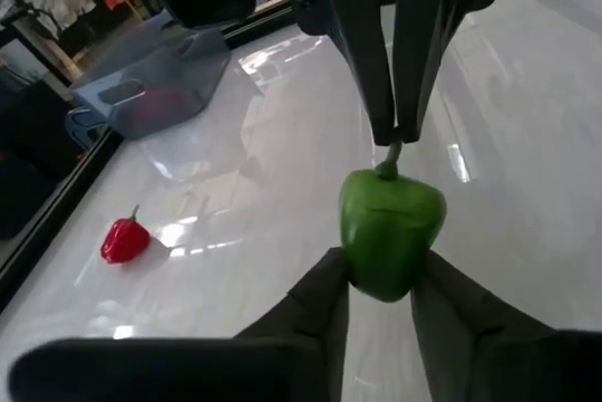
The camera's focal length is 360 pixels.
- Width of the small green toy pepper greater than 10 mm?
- yes
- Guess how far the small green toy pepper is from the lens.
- 88 mm
